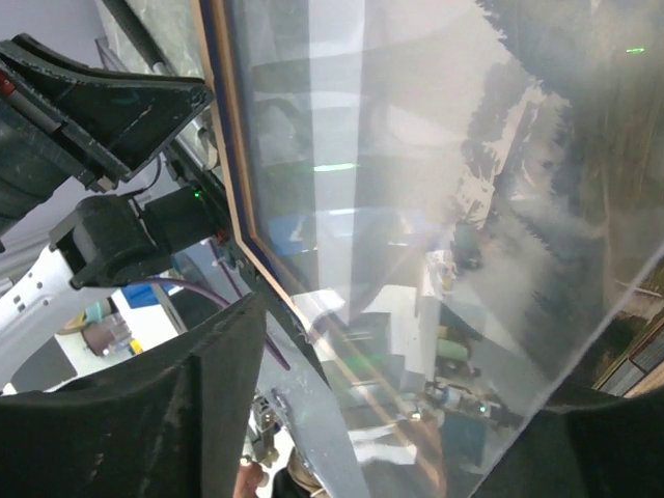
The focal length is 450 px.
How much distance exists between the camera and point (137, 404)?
0.07m

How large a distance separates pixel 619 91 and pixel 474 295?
0.12m

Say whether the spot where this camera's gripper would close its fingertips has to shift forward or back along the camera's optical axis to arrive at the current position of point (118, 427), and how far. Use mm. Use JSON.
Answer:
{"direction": "back", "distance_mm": 87}

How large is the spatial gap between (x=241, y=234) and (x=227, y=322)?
13.49 inches

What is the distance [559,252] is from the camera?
0.17 metres

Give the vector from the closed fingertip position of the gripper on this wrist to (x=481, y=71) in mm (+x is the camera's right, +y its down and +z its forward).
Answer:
(51, -82, 9)

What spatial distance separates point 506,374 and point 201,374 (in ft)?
0.19

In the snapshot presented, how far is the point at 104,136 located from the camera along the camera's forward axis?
1.000 ft

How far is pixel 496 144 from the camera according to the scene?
0.550 ft

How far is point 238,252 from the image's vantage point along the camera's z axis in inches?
20.19

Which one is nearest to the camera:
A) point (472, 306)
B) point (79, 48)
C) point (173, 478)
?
point (173, 478)

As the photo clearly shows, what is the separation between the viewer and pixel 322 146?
0.893 feet

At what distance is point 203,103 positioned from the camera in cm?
32.5

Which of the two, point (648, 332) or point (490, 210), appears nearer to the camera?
point (648, 332)

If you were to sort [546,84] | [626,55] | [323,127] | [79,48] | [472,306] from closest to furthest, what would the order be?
[626,55]
[546,84]
[472,306]
[323,127]
[79,48]

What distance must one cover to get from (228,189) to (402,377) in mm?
224

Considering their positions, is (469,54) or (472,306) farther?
(472,306)

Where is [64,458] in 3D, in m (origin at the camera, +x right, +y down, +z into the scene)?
(-0.031, 0.024, 0.054)

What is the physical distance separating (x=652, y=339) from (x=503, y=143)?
0.288 ft

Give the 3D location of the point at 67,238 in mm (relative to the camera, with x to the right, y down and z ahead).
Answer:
(-250, -10, 439)

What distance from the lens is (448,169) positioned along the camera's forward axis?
0.639ft

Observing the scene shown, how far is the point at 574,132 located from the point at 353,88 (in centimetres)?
11.4

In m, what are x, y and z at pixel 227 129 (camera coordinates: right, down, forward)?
(-0.082, -0.094, 0.359)

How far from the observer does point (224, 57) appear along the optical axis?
12.51 inches

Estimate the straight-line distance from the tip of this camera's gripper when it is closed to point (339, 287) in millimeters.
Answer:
191

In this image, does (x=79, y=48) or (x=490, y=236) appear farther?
(x=79, y=48)

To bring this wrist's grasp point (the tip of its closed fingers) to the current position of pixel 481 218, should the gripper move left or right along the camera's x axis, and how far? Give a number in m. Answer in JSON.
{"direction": "right", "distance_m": 0.062}
